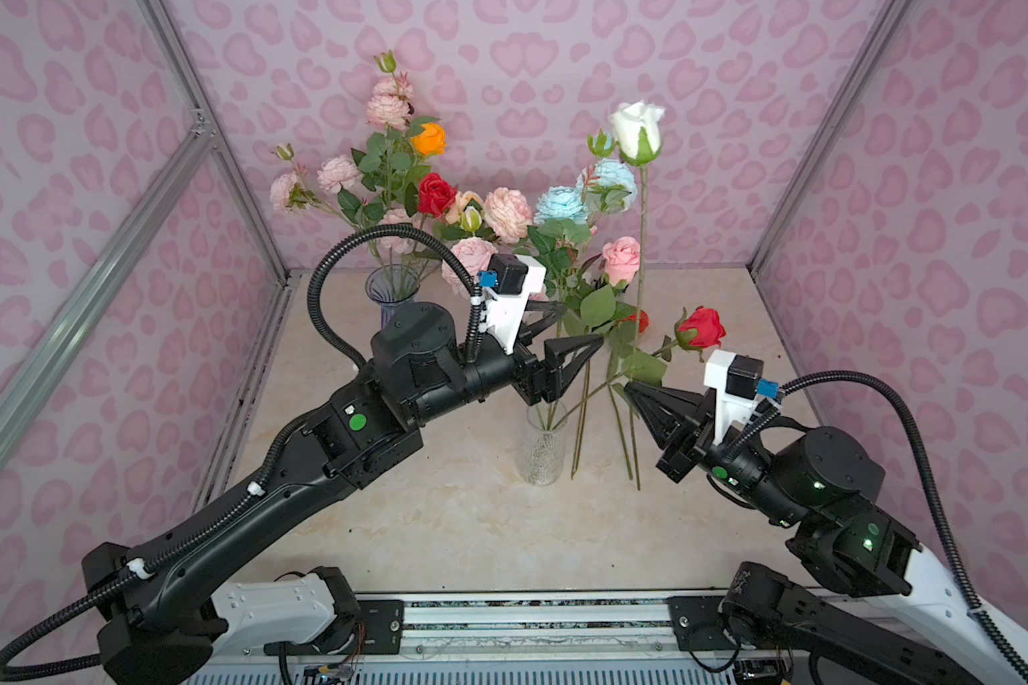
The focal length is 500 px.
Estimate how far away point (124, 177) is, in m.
0.768
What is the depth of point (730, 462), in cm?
50.4
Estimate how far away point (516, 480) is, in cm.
89.5
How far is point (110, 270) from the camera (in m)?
0.691
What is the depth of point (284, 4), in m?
0.826
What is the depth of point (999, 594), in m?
0.692
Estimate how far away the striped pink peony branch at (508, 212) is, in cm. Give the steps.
Physical size ≈ 7.5 cm
Opposite edges: (488, 193), (527, 231)
Size in the image = sqrt((527 - 488)^2 + (231 - 193)^2) = 54 px
Depth = focal length * physical size / size in the image = 500 * 7.5 / 54 = 69.4 cm
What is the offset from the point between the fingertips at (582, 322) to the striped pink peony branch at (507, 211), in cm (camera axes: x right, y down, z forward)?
-7.9, -14.8, 13.2
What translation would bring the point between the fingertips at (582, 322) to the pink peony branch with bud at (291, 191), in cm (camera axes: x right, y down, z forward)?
-44.4, -21.9, 30.7
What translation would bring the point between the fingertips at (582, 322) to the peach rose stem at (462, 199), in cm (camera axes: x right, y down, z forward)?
-14.2, -17.2, 16.6
